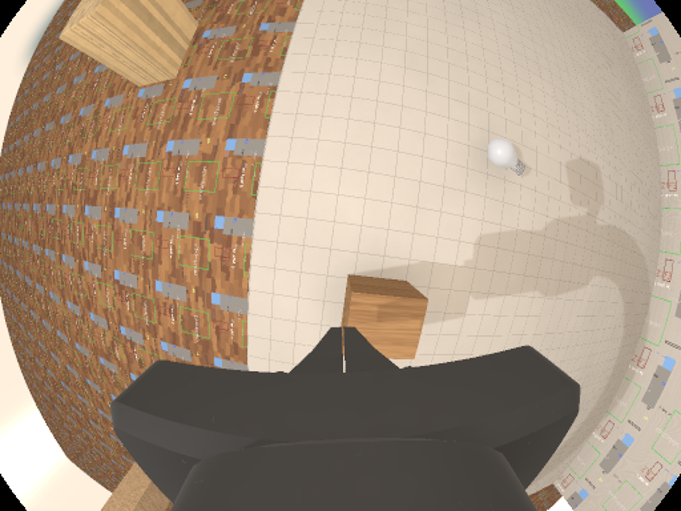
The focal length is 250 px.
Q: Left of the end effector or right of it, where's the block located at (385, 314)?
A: right
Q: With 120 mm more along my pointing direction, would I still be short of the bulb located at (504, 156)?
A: no
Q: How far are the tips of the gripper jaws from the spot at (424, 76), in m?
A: 0.213 m
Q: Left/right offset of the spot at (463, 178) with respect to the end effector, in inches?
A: 4.0 in right
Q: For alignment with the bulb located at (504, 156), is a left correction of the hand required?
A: no
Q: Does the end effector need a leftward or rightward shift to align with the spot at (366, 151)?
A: right
